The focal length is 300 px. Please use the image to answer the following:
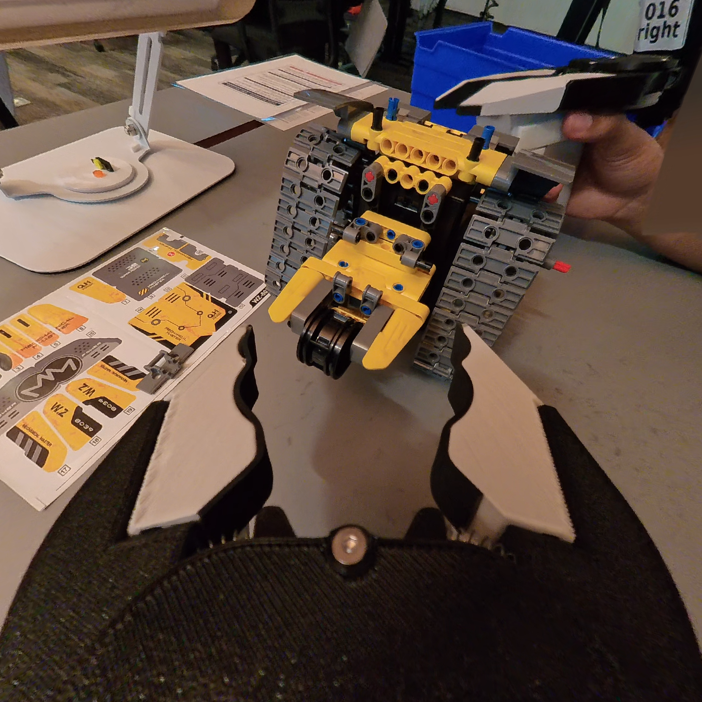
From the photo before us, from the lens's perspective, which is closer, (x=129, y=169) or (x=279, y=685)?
(x=279, y=685)

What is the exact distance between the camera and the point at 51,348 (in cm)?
19.8

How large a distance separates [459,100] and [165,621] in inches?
12.33

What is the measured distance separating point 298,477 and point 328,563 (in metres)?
0.125

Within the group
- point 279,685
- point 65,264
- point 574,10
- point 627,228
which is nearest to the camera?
point 279,685

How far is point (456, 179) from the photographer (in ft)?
0.484

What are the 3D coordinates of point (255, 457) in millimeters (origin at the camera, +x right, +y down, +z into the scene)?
(-22, 25, 71)

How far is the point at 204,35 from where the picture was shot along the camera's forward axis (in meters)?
3.112

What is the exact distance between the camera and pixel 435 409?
0.652 ft

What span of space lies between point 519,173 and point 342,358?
11.3cm

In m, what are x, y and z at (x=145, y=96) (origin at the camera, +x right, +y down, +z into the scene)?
(-0.193, -0.239, 0.292)

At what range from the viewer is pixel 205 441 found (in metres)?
0.075

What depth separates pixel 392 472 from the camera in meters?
0.173

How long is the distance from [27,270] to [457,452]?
0.325 m

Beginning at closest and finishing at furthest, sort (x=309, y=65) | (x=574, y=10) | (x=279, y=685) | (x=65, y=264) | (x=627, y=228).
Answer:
(x=279, y=685) → (x=65, y=264) → (x=627, y=228) → (x=309, y=65) → (x=574, y=10)

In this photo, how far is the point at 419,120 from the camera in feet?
0.526

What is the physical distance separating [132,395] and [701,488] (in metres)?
0.353

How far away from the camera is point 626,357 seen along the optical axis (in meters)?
0.240

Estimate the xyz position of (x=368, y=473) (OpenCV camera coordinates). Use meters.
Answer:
(0.010, 0.070, 0.172)

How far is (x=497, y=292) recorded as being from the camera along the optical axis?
156mm

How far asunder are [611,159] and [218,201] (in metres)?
0.343

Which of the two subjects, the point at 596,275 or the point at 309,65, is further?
the point at 309,65

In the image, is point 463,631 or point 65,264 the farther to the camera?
point 65,264
